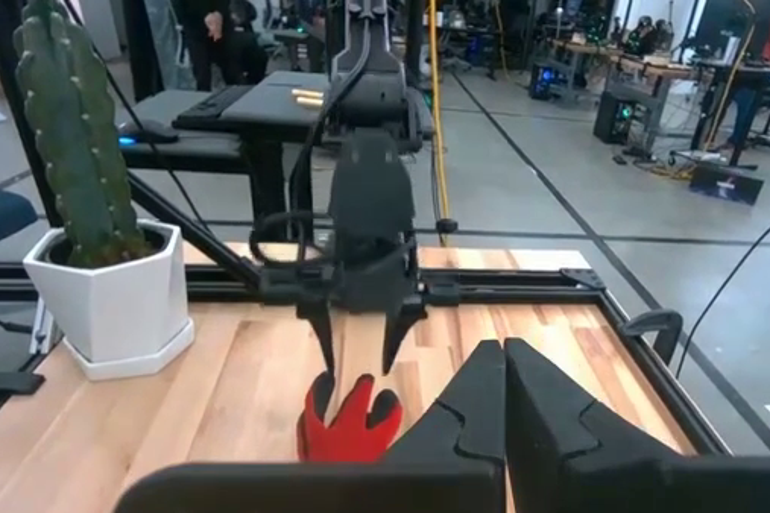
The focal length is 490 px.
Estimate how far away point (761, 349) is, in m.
2.229
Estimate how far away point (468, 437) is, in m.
0.063
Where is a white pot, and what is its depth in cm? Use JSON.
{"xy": [119, 304], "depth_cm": 49.6}
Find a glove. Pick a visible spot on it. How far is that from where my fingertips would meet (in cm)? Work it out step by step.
Where the fingertips would meet: at (502, 360), depth ≈ 10.9 cm
Glove: at (356, 439), depth ≈ 43.4 cm
Forward = object depth - fingertip depth = 43.4 - 10.9 = 32.5 cm
Right of the fingertips ≈ -9.8 cm
Down from the fingertips ≈ 12.6 cm
Straight-line distance = √(forward² + right² + down²) = √(32.5² + (-9.8)² + 12.6²) = 36.2 cm
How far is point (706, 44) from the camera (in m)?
4.198
